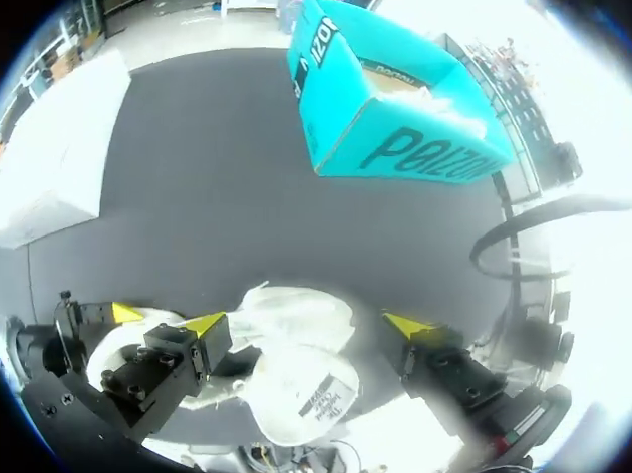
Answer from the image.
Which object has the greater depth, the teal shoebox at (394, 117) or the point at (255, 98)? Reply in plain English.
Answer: Given the teal shoebox at (394, 117) and the point at (255, 98), the farther one from the lens is the point at (255, 98).
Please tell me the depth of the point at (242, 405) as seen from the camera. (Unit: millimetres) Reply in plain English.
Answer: Along the camera's viewing axis, the point at (242, 405) is 203 mm out.
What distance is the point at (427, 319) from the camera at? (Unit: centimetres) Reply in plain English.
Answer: The point at (427, 319) lies at roughly 31.1 cm from the camera.
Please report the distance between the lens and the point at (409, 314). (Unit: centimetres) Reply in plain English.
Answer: The point at (409, 314) is at a depth of 29.9 cm.
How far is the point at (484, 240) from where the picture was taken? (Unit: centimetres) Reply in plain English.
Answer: The point at (484, 240) appears at a camera distance of 40.6 cm.
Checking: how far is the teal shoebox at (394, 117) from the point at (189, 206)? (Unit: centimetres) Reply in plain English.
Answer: The estimated distance from the point at (189, 206) to the teal shoebox at (394, 117) is 24.6 cm.
